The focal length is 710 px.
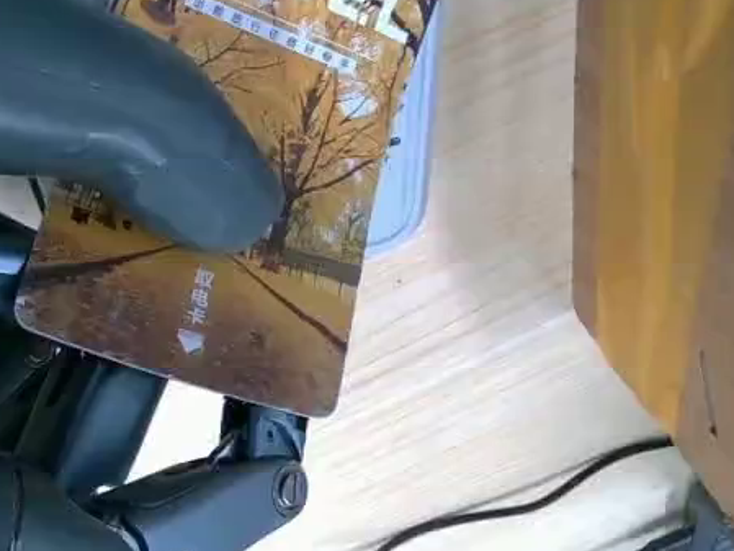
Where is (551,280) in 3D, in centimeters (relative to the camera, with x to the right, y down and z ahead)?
(5.6, 0.2, 23.4)

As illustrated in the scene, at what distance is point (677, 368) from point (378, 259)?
0.263ft

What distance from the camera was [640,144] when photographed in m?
0.171

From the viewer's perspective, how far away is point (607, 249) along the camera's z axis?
0.204m

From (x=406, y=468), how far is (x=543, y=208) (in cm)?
12.0

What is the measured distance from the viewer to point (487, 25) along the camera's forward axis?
172 millimetres

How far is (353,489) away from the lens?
0.906ft

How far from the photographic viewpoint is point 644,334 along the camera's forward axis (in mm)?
201

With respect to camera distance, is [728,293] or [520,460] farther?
[520,460]

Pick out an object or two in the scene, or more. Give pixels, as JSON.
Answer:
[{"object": "card", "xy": [267, 316]}]

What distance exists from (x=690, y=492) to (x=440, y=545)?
0.428 ft

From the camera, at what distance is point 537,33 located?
0.178m

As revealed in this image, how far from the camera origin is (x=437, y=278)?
0.217 meters

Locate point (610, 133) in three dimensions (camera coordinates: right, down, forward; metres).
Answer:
(0.056, -0.033, 0.181)

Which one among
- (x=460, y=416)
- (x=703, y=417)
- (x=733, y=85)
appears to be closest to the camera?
(x=733, y=85)

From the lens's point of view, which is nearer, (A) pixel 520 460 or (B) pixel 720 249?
(B) pixel 720 249

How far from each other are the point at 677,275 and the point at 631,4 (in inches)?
2.38

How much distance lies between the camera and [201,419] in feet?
0.740
